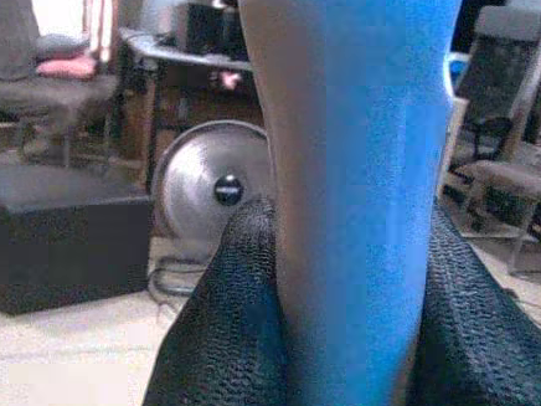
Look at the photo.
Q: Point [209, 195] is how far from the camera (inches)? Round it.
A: Its depth is about 54 inches.
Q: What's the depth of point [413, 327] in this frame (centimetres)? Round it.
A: About 6 centimetres.
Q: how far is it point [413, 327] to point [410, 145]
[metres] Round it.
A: It's about 0.02 metres.
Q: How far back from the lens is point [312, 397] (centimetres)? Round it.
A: 7 centimetres.
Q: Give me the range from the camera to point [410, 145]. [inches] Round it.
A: About 2 inches from the camera.
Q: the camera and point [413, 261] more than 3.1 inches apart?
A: no
